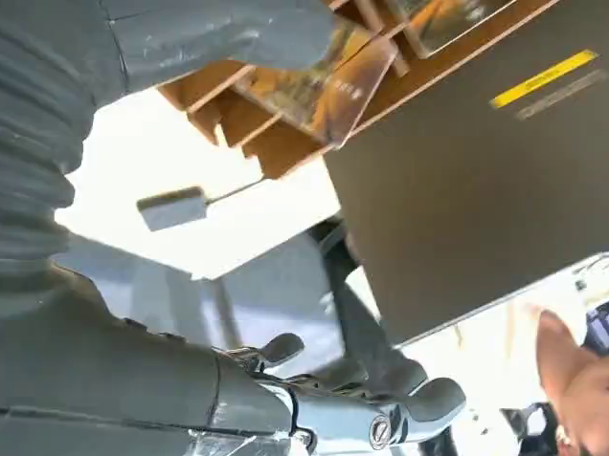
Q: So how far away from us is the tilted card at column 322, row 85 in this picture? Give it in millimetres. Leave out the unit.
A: 205
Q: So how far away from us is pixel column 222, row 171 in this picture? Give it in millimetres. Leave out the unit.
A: 425
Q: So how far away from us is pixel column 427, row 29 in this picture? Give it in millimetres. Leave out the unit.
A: 184
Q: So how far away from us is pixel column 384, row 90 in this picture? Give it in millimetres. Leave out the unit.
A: 216
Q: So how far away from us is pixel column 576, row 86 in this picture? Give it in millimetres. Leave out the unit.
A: 275
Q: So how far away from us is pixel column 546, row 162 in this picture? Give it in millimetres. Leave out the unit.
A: 256
